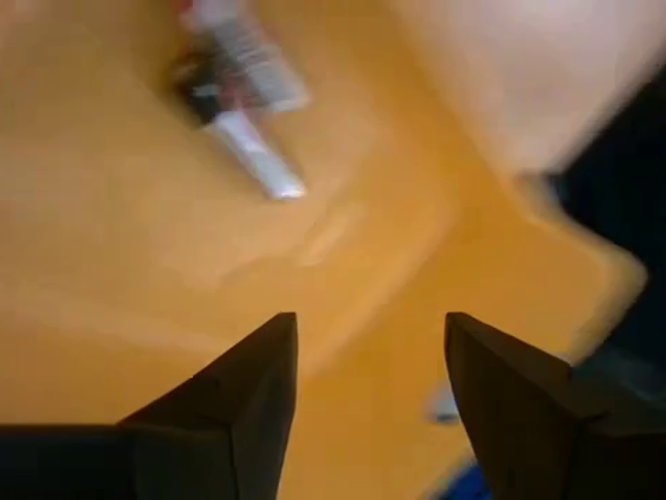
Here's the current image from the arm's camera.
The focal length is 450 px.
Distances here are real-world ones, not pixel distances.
Going straight from pixel [279, 286] to pixel [293, 95] covers eight centimetres.
Between pixel [68, 39] and pixel [117, 247], the lens is nearest to pixel [68, 39].
Pixel [118, 336] lies at roughly sixteen centimetres from the camera.
The extra depth of pixel [293, 95] over pixel [20, 239] is two centimetres.
Pixel [279, 286] sits nineteen centimetres from the camera.
Measured from the camera, pixel [502, 96] is nineteen centimetres away.
A string stretched from pixel [118, 336] to pixel [117, 247] would measure four centimetres.
Pixel [68, 39] and pixel [502, 96] are sixteen centimetres apart.
